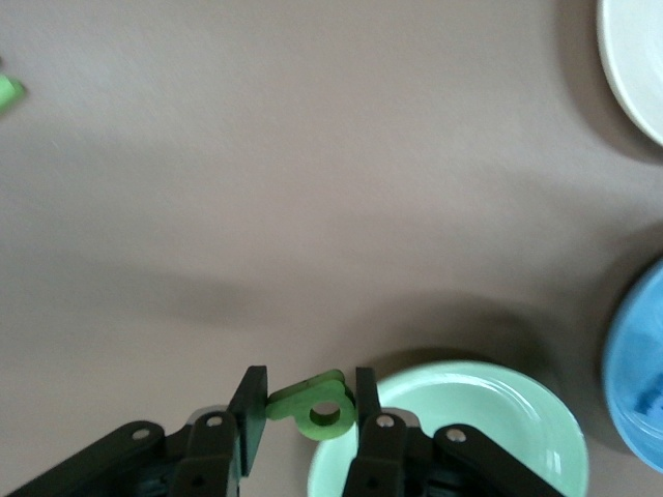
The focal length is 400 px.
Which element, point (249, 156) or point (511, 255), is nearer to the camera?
point (249, 156)

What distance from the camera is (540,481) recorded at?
0.300 ft

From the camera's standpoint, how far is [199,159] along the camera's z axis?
0.824ft

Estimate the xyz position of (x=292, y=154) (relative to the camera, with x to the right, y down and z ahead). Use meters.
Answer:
(-0.027, -0.062, 0.253)

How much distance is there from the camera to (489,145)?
10.09 inches

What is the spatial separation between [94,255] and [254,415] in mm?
189

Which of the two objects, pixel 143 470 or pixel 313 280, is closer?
pixel 143 470

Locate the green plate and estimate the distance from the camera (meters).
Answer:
(487, 414), 0.295 meters

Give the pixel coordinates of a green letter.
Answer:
(315, 406)

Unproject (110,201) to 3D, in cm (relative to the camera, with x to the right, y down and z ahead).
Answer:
(-14.3, -3.3, 25.5)

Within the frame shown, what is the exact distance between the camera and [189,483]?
85 millimetres

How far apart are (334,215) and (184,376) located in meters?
0.155

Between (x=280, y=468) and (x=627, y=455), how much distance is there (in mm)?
273

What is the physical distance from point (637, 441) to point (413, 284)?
0.200 m

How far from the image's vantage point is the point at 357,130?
251 millimetres

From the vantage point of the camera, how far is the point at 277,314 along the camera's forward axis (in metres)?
0.276

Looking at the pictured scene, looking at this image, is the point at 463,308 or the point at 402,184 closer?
the point at 402,184

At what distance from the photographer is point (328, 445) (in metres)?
0.276

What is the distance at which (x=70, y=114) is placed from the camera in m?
0.242
